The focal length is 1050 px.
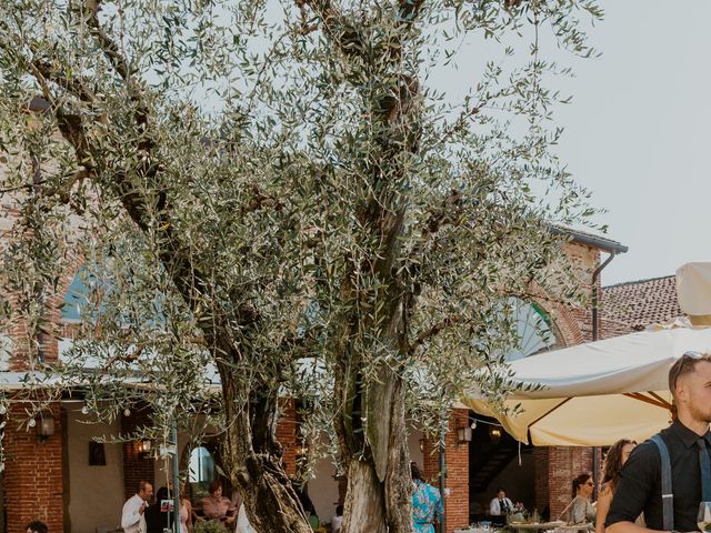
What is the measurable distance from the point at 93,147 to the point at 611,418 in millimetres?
5490

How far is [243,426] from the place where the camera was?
15.5 feet

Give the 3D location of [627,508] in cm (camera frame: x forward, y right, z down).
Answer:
(321, 83, 74)

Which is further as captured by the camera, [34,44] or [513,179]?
[513,179]

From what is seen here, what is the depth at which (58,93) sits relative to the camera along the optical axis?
4.66 m

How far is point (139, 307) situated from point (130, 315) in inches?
4.5

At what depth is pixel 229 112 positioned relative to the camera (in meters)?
4.99

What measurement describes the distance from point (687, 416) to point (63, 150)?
3.25 meters

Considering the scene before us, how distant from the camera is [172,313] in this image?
14.8 feet

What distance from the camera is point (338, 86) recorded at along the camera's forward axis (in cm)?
464

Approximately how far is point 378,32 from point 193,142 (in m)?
0.99

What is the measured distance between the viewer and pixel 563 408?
341 inches

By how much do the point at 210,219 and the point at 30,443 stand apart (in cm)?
1206

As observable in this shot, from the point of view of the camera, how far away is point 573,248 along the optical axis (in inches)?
931

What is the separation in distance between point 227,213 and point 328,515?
1728 centimetres

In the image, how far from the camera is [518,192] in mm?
5500

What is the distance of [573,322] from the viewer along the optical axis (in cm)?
2411

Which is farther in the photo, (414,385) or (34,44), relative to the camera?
(414,385)

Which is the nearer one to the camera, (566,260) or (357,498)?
(357,498)

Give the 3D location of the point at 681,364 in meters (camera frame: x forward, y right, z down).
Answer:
(3.29, 1.03, 0.31)

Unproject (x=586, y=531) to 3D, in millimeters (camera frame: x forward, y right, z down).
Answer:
(10633, 2343, 2693)
